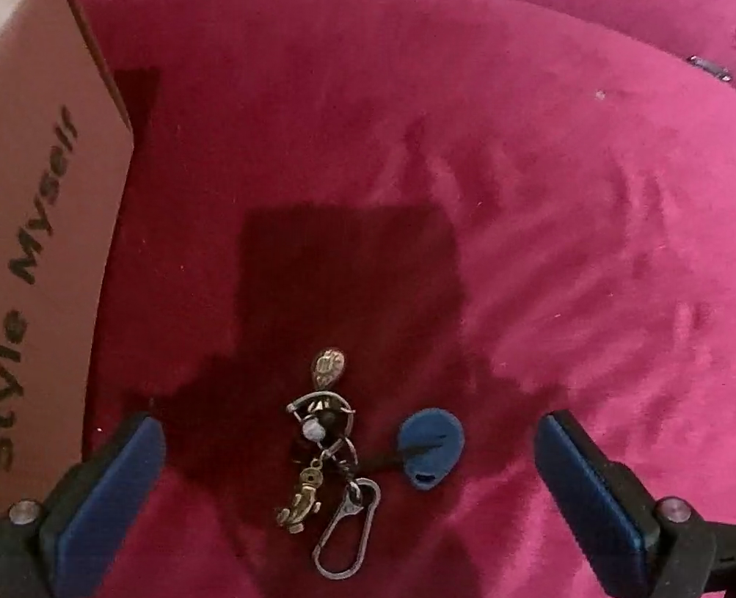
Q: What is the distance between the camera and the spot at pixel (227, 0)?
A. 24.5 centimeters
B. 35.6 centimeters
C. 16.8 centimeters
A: A
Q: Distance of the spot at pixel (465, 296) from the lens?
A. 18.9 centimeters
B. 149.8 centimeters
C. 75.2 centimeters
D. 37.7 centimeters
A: A
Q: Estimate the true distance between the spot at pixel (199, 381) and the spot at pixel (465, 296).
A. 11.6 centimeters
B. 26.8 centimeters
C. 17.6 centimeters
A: A
